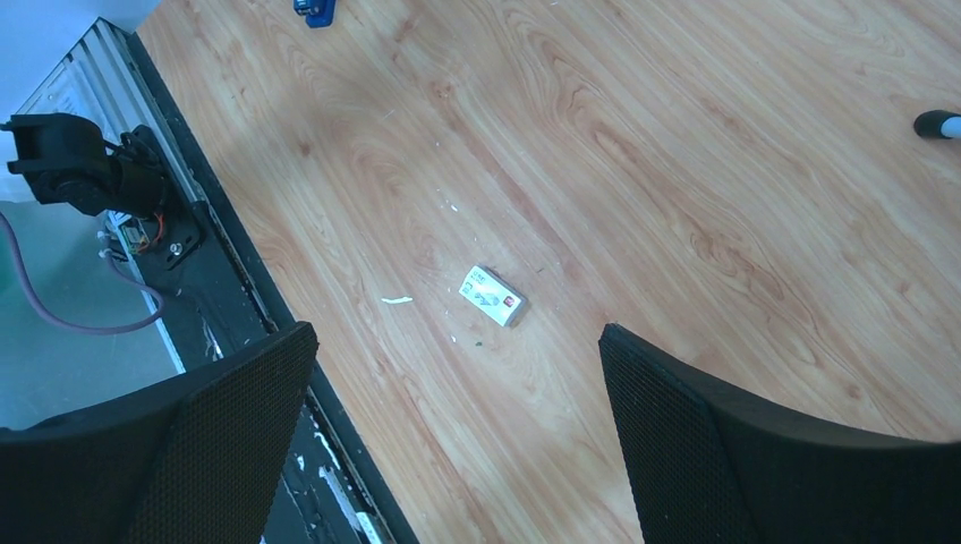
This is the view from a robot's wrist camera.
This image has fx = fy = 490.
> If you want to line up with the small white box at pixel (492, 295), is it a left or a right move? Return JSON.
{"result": "right"}
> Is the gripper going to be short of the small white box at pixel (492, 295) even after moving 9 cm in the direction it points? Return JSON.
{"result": true}
